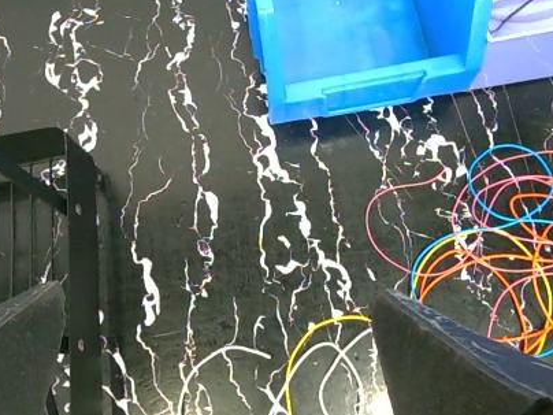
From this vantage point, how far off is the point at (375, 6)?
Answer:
Close to 47.1 cm.
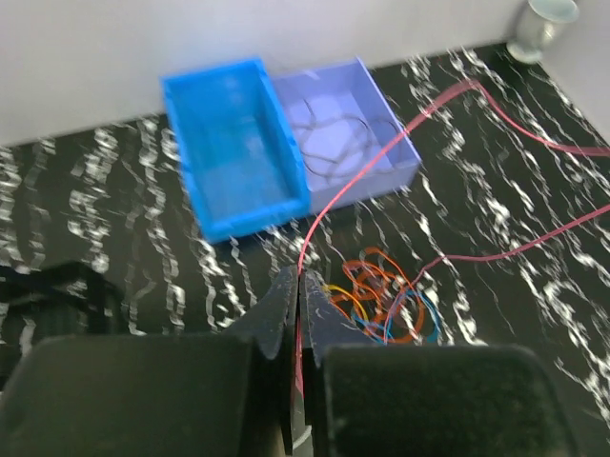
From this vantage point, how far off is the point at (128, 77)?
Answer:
Close to 57.2 cm.
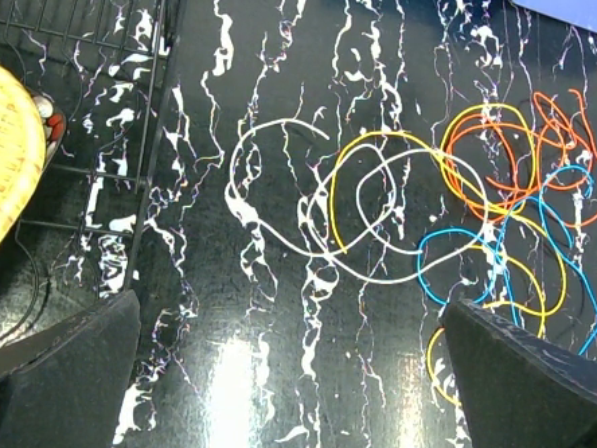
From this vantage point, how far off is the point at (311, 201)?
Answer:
Close to 39.5 cm.
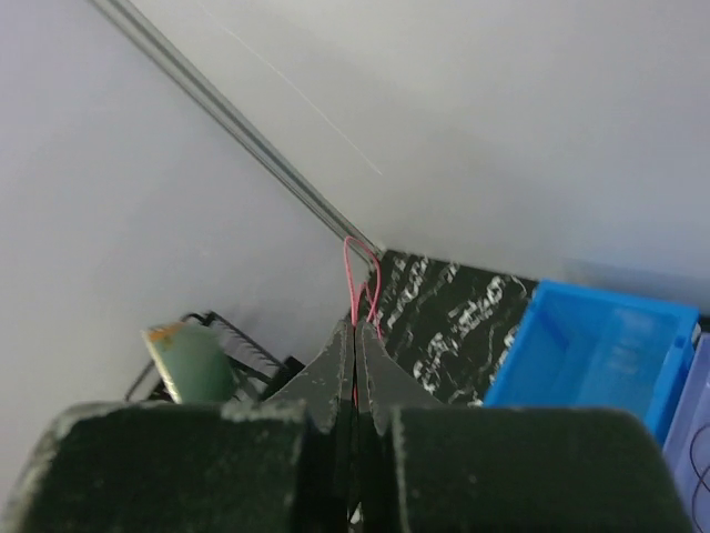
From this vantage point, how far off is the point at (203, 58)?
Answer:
Close to 58.2 cm.
